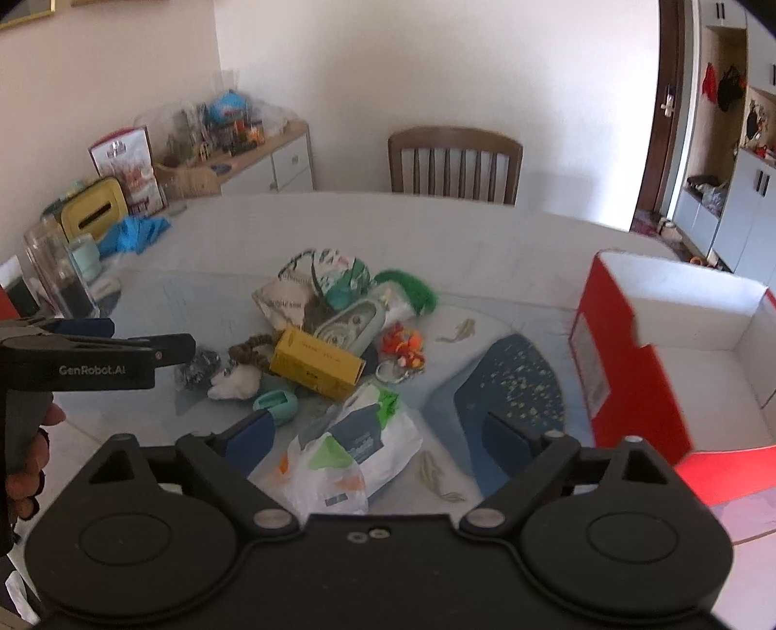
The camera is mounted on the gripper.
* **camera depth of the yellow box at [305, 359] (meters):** 0.283
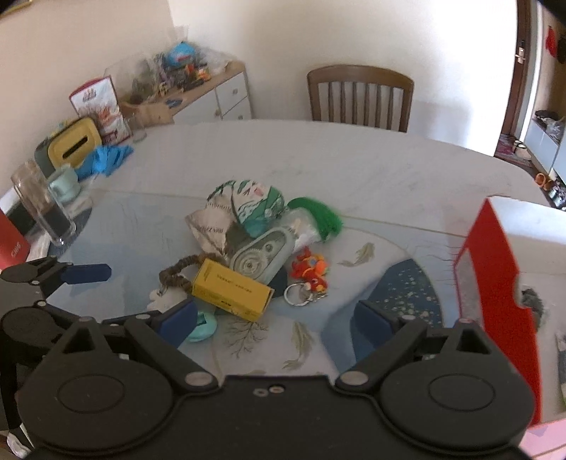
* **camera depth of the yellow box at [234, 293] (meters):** 0.237
